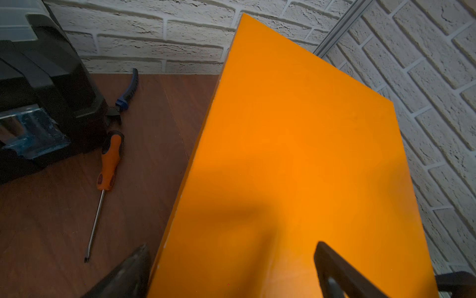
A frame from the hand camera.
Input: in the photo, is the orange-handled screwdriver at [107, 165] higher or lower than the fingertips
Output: Higher.
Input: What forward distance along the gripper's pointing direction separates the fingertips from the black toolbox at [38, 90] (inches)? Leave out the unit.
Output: 4.2
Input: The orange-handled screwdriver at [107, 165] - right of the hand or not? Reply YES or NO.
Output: NO.
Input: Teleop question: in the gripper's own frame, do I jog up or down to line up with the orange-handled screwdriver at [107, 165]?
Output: down
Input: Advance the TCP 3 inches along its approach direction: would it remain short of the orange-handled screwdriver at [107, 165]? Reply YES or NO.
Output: YES.
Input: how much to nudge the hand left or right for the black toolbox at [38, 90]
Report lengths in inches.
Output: 7.5 left
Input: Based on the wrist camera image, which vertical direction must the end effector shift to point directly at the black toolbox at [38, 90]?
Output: up
